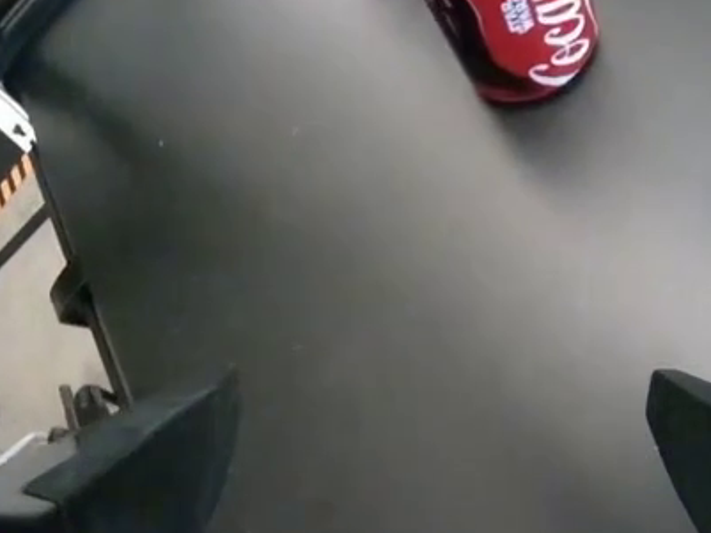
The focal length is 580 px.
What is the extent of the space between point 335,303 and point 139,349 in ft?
0.47

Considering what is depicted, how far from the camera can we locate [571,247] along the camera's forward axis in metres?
0.25

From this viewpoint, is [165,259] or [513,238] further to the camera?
[165,259]

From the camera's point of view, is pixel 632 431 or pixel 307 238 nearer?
pixel 632 431

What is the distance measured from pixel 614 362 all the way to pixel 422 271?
3.83 inches

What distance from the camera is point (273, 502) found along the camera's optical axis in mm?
283

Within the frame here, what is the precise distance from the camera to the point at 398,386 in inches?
10.53

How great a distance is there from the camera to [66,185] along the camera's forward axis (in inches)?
17.73

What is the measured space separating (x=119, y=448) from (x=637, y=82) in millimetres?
262

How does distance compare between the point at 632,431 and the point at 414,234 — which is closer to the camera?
the point at 632,431

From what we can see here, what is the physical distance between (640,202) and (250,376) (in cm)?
21.2

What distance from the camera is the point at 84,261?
16.24 inches

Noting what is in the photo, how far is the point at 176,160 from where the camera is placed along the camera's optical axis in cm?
39.5

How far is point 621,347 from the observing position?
0.733ft

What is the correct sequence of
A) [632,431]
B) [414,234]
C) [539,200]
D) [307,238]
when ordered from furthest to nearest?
[307,238] > [414,234] > [539,200] > [632,431]

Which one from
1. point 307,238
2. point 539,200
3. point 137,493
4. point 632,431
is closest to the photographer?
point 137,493

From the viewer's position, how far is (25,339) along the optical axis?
1.81 meters

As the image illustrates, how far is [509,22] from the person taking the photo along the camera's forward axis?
22.7cm

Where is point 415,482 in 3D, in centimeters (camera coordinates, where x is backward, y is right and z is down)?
(-25.0, 2.7, 9.6)

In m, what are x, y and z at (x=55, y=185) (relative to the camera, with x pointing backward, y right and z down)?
(-0.457, -0.230, -0.062)

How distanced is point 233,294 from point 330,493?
127 mm

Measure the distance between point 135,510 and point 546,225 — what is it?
22.1 cm

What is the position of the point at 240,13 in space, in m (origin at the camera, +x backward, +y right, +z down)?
(-0.408, -0.079, -0.175)
